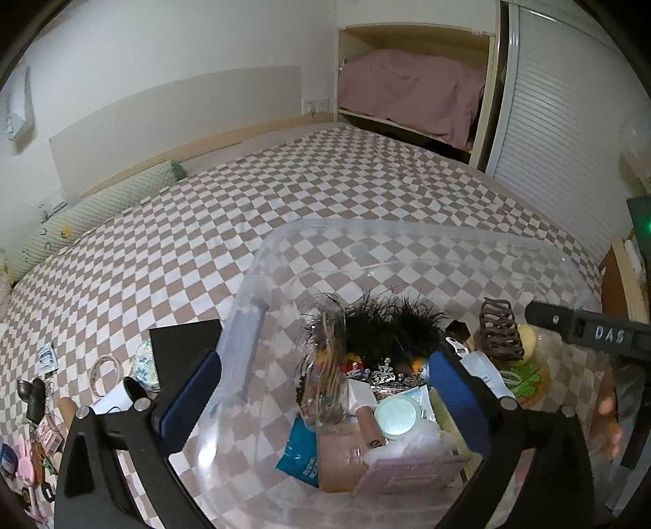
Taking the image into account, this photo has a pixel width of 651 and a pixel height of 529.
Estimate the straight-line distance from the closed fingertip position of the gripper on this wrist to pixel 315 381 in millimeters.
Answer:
115

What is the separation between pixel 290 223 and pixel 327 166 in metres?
0.640

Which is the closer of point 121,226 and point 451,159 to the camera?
point 121,226

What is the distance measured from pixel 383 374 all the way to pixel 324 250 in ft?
0.505

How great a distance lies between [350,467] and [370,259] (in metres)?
0.210

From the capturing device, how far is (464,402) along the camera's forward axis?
0.072 m

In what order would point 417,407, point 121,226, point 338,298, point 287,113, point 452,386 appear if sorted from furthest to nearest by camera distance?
point 287,113 > point 121,226 > point 338,298 > point 417,407 > point 452,386

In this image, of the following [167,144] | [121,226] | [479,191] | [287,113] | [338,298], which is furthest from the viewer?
[287,113]

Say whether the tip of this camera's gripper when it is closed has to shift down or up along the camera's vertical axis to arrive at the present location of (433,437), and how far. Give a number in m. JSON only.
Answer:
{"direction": "down", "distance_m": 0.100}

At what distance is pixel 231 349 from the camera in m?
0.154

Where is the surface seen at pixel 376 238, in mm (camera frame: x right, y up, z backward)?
(53, 41, -242)

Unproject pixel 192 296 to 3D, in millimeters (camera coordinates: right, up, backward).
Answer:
(-245, -32, -426)

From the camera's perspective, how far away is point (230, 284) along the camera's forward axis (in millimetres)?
446

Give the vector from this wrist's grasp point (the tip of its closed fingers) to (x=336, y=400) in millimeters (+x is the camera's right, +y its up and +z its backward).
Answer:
(14, -84, -96)

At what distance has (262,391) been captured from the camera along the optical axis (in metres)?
0.316

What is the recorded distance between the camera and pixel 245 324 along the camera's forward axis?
0.172 meters

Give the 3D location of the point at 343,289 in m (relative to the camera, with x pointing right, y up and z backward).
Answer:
(0.024, -0.011, -0.288)

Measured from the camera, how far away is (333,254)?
0.254 m

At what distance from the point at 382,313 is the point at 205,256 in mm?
396

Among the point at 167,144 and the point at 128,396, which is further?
the point at 167,144

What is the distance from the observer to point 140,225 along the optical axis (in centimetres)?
60.2

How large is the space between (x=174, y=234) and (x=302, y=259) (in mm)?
489

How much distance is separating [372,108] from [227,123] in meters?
0.680

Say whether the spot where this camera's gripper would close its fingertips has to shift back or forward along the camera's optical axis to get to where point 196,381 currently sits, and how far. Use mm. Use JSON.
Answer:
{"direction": "back", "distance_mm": 49}

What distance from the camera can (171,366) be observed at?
27.2 centimetres

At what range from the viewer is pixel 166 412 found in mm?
61
